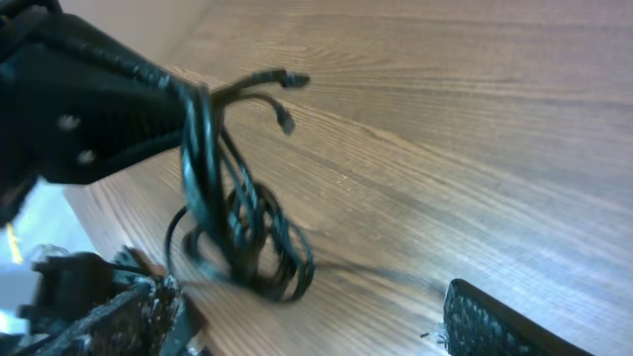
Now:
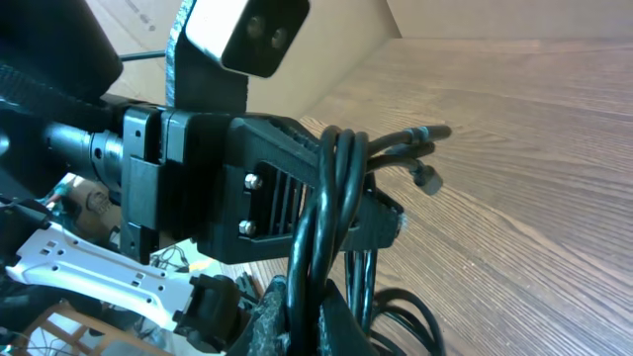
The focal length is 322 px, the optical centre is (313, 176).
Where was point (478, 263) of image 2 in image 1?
[349, 175]
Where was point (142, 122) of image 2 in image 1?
moved
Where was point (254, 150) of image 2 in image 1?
moved
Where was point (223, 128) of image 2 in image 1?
moved
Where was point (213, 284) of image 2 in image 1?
[69, 264]
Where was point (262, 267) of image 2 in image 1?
[144, 235]
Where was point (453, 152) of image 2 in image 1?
[317, 76]
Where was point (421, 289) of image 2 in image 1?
[304, 212]
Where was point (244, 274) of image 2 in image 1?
[124, 248]
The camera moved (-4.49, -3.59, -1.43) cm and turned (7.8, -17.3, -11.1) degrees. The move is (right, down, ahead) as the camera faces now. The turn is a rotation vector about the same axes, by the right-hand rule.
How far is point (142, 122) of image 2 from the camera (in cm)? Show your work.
In image 1: it moved, so can't triangulate
Depth: about 11.5 cm
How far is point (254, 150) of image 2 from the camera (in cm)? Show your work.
In image 1: it moved, so can't triangulate
Depth: about 13.1 cm
